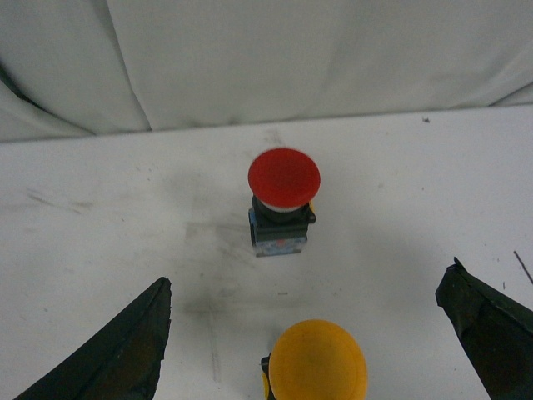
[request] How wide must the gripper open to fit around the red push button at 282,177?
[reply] 3.7 cm.
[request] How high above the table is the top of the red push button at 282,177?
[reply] 7.5 cm.
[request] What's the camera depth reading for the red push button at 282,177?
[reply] 17.3 cm.
